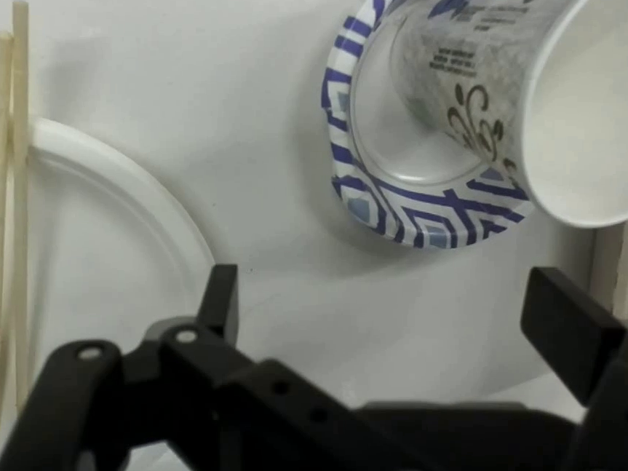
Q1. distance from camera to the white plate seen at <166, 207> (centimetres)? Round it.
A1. roughly 24 centimetres

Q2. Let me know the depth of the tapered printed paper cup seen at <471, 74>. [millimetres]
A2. roughly 199 millimetres

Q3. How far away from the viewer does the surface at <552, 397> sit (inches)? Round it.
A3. roughly 16 inches

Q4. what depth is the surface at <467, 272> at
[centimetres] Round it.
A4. roughly 34 centimetres

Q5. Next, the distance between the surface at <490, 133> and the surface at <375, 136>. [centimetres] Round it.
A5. roughly 9 centimetres

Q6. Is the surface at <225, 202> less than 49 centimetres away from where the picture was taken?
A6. yes

